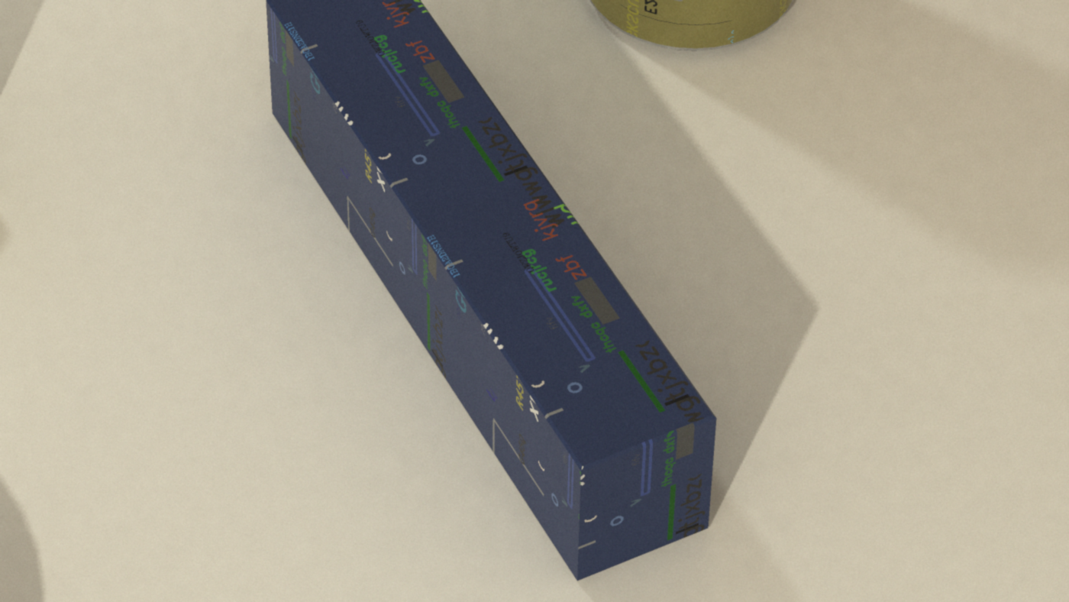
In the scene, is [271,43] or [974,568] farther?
[271,43]

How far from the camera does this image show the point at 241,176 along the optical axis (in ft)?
3.58

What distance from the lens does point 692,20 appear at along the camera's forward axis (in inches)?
43.89

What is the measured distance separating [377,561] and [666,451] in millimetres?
86

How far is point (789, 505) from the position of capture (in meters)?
1.01

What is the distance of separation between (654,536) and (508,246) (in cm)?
8.8

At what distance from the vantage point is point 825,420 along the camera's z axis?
1034 mm

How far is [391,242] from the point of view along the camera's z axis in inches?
41.08

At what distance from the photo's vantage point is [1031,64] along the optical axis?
1.13 m

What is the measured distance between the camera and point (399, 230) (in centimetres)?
103.2

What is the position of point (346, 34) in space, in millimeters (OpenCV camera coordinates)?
(-54, -76, 1064)

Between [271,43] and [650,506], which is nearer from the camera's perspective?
[650,506]

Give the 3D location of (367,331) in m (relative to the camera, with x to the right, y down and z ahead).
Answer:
(-0.047, 0.009, 1.053)

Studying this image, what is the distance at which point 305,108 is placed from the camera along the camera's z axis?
3.529ft

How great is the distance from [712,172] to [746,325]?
0.198 ft

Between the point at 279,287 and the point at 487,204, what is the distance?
7.7 centimetres

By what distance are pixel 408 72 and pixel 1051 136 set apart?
0.20m

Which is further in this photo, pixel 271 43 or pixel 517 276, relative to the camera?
pixel 271 43

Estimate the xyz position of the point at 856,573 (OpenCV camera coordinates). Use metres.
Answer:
(0.086, 0.073, 0.998)

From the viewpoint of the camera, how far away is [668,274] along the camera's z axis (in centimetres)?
106.9

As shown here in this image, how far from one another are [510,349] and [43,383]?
141 mm
